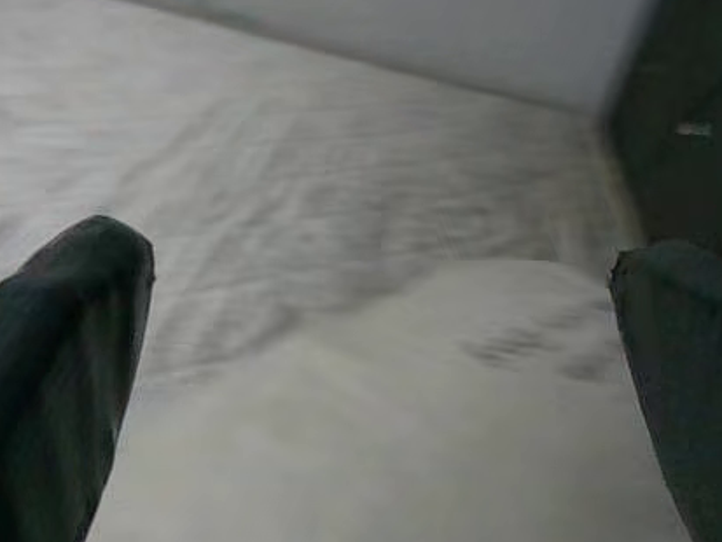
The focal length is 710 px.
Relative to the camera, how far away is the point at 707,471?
84 mm

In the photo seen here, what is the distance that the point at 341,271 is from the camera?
0.745 m

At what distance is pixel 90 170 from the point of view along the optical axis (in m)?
0.803

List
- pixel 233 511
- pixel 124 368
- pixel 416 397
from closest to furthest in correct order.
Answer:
1. pixel 124 368
2. pixel 233 511
3. pixel 416 397

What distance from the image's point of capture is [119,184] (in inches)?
31.30

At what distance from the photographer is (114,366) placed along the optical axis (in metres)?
0.084

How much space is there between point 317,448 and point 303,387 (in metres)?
0.052

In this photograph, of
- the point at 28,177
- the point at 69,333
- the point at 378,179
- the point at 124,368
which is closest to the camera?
the point at 69,333

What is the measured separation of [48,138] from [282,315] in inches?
15.88

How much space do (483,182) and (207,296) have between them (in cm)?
44.6

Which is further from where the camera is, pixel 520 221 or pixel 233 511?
pixel 520 221

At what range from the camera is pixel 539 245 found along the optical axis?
0.862m

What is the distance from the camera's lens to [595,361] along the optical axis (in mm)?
443

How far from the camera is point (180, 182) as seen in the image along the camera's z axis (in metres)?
0.819

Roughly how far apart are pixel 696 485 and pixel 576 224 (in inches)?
34.15

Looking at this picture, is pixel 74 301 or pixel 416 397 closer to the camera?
pixel 74 301

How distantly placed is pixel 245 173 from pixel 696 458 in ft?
2.661

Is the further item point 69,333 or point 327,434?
point 327,434

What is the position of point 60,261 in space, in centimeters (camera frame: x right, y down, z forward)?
(-3.4, -0.1, 8.0)

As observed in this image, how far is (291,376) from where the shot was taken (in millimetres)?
423

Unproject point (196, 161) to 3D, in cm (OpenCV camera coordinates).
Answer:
(-20.2, -13.4, 86.5)

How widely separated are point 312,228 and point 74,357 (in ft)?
2.394

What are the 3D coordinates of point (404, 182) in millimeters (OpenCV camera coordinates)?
(55, -114, 920)
